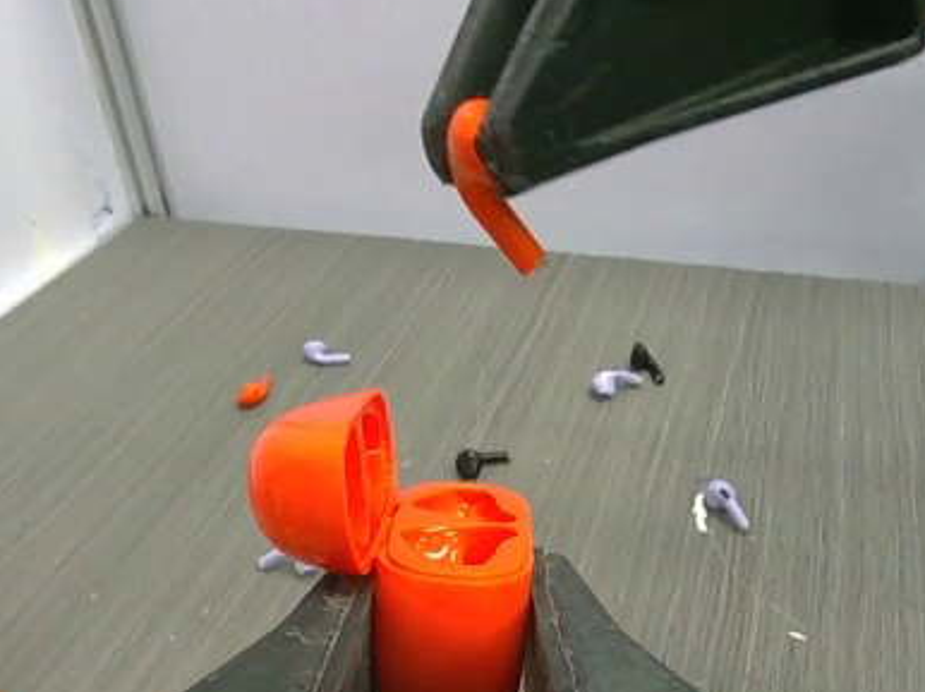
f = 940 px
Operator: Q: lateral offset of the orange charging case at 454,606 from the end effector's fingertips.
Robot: 0.2 centimeters to the right
